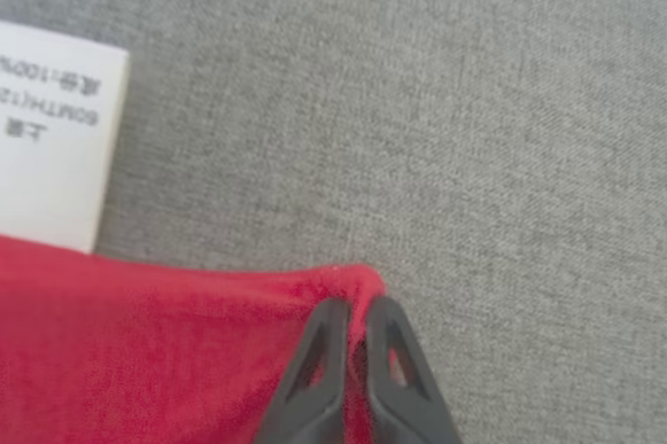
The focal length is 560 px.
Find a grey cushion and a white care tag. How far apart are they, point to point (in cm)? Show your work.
Grey cushion: at (589, 80), depth ≈ 13.1 cm
White care tag: at (33, 83), depth ≈ 8.9 cm
Offset across the image ≈ 10.7 cm
Depth offset = 13.1 - 8.9 = 4.2 cm
Total distance = sqrt(offset across the image^2 + depth offset^2) = sqrt(10.7^2 + 4.2^2) = 11.5 cm
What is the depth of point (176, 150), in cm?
10.1
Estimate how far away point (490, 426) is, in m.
0.111
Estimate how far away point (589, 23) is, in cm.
13.4
